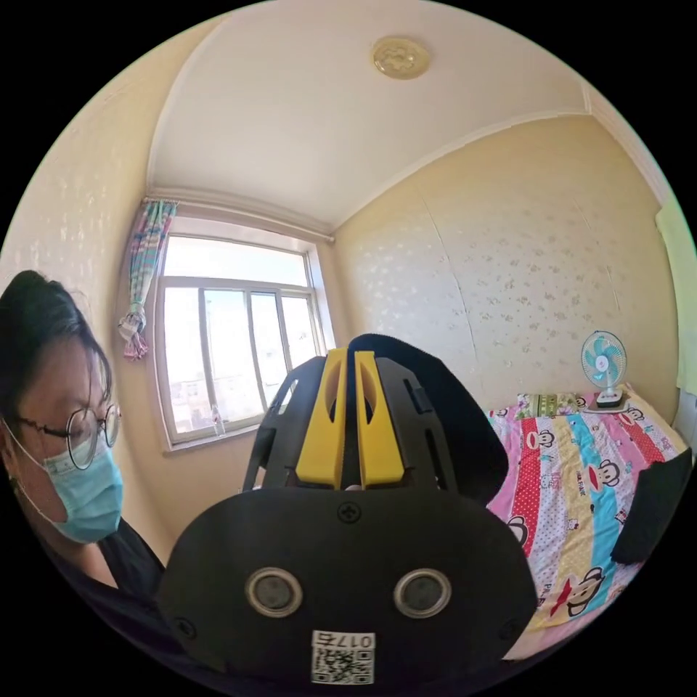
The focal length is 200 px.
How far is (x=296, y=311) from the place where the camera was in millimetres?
2360

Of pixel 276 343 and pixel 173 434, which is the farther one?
pixel 276 343

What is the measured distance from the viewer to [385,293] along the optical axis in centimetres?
212.1

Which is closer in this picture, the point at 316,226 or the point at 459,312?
the point at 459,312

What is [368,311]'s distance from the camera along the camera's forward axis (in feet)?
7.540

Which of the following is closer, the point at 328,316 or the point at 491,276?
the point at 491,276

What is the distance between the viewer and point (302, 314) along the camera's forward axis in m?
2.401

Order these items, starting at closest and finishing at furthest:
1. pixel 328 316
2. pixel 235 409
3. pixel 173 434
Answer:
pixel 173 434 < pixel 235 409 < pixel 328 316

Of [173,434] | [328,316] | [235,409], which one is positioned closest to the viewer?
[173,434]

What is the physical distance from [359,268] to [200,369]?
6.667ft

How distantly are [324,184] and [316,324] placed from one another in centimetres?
166.0

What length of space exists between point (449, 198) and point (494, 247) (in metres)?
0.675

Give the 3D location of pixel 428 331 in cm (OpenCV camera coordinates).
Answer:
(78.9, -22.6, 182.9)

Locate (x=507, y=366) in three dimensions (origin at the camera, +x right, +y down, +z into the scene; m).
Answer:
(1.321, 0.089, 1.346)

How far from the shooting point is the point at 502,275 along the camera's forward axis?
1300 millimetres

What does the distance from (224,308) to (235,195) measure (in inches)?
49.94

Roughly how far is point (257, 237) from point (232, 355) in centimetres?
142.2

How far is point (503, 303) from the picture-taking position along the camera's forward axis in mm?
1326

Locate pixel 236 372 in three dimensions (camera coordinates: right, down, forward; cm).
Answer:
(-99.5, 15.3, 170.9)

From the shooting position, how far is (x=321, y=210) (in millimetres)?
2220

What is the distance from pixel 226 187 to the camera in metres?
1.466

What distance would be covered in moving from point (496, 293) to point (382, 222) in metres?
1.485

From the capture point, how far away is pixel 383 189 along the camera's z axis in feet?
6.341
